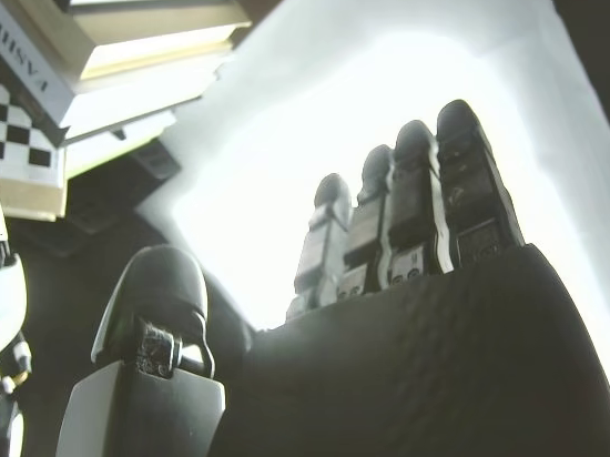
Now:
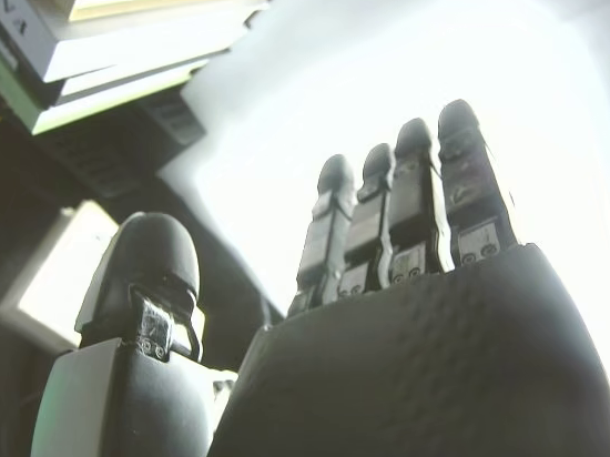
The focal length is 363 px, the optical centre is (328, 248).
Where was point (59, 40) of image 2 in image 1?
[75, 94]
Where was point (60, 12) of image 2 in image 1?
[73, 73]
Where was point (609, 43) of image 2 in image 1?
[512, 71]
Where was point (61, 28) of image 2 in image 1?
[76, 84]
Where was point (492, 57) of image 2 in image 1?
[424, 88]
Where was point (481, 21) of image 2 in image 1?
[411, 60]
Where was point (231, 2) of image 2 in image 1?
[205, 58]
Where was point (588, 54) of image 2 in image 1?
[498, 80]
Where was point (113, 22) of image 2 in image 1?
[114, 79]
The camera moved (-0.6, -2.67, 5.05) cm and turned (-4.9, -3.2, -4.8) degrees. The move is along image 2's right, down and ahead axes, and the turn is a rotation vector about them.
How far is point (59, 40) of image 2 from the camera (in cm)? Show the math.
Match in image 1: (75, 94)
Lens distortion: small
Corrected for the turn = (75, 94) rotated by (4.9, 3.2, 4.8) degrees = (109, 42)
Shift in x = 109 - 59 = 50 px
Pixels from centre = 109 - 328 = -219 px
Depth = (focal length × move right - pixels from centre × move ahead) / shift = (363 × (-0.6) - (-219) × 5.05) / 50 = (-217.8 - (-1105.95)) / 50 = 888.15 / 50 = 17.8 cm
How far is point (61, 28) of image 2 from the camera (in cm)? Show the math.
Match in image 1: (76, 84)
Lens distortion: small
Corrected for the turn = (76, 84) rotated by (4.9, 3.2, 4.8) degrees = (110, 32)
Shift in x = 110 - 61 = 49 px
Pixels from centre = 110 - 328 = -218 px
Depth = (focal length × move right - pixels from centre × move ahead) / shift = (363 × (-0.6) - (-218) × 5.05) / 49 = (-217.8 - (-1100.9)) / 49 = 883.1 / 49 = 18.0 cm
